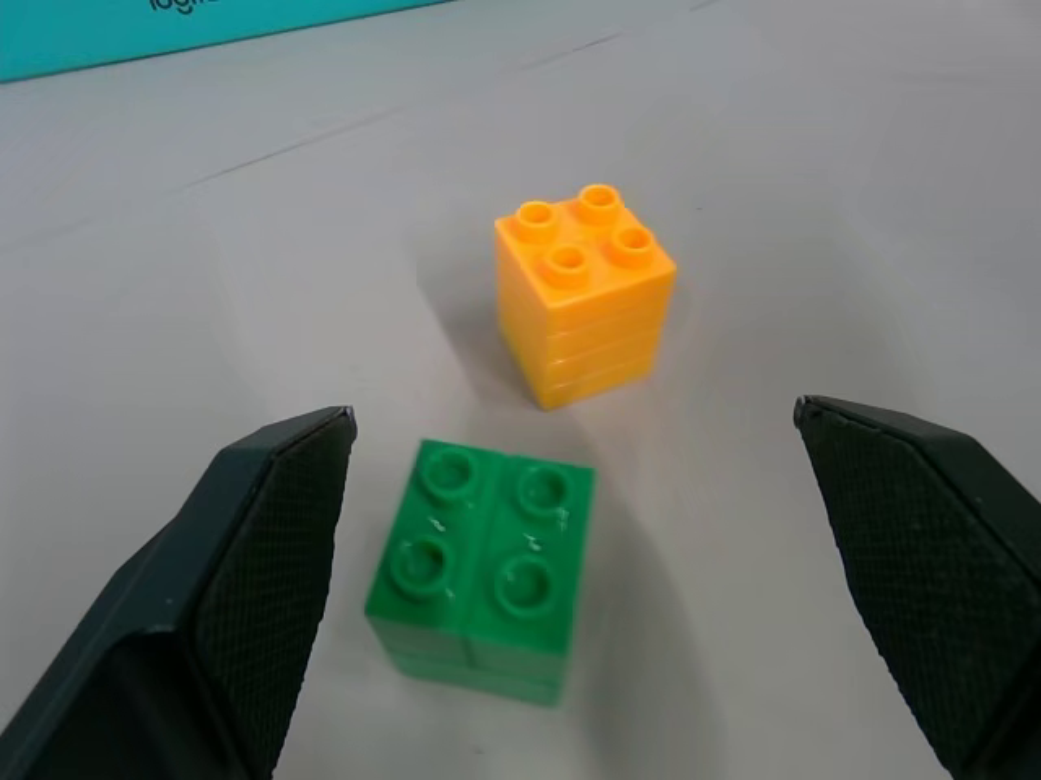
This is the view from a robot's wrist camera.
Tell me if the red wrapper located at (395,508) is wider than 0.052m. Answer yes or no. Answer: can't see any red wrapper
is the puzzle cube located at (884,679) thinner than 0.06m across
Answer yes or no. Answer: puzzle cube not found
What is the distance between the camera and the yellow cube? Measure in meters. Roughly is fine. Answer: 0.13
